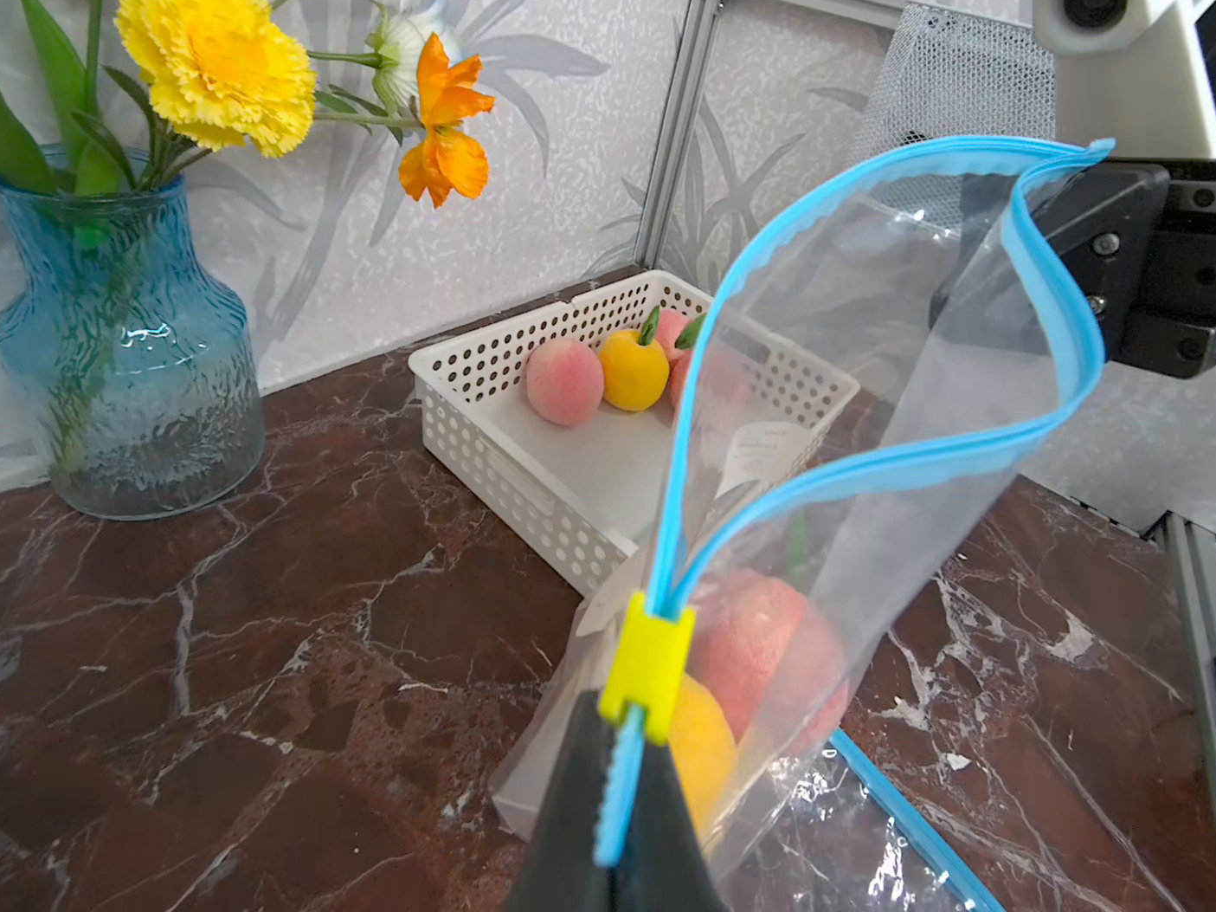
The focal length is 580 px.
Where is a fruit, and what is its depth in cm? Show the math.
Location: (564, 368)
Opposite edges: (525, 364), (602, 397)
Span in pixels = sqrt((602 - 525)^2 + (397 - 364)^2) = 84 px
True span: about 7.3 cm
Distance = focal length * true span / span in pixels = 580 * 7.3 / 84 = 50.4 cm
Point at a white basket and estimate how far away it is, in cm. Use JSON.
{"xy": [588, 509], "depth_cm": 35.8}
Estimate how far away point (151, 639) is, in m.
0.325
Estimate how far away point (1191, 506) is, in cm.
64.8
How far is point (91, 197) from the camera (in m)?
0.296
